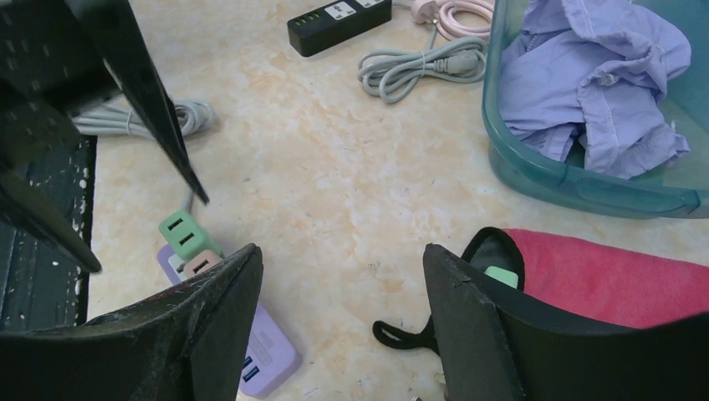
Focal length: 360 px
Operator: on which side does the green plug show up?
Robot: left
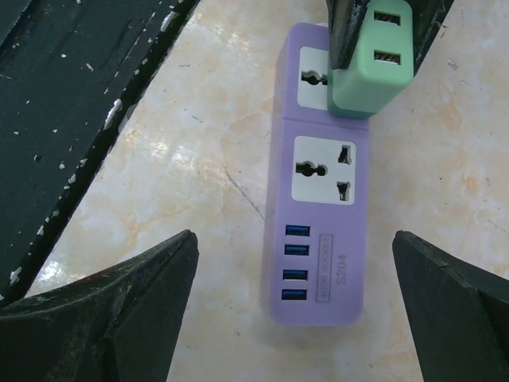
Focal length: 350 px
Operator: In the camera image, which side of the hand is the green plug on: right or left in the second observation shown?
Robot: right
